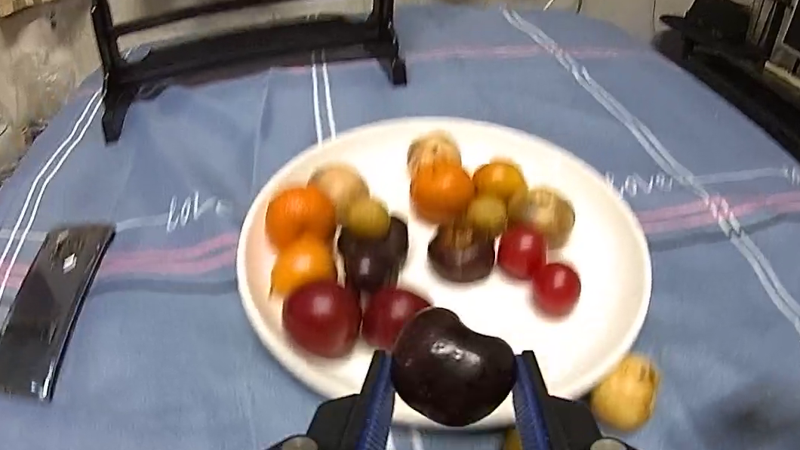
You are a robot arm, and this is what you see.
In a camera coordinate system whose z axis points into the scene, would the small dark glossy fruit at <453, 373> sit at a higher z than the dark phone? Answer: no
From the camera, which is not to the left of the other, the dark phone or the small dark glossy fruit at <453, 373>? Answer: the small dark glossy fruit
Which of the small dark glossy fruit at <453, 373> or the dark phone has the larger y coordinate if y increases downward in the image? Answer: the small dark glossy fruit
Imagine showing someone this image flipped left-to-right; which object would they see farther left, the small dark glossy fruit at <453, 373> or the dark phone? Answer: the small dark glossy fruit
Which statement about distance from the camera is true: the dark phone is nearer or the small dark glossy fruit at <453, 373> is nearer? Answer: the small dark glossy fruit is nearer
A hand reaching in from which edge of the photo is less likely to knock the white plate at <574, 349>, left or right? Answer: left
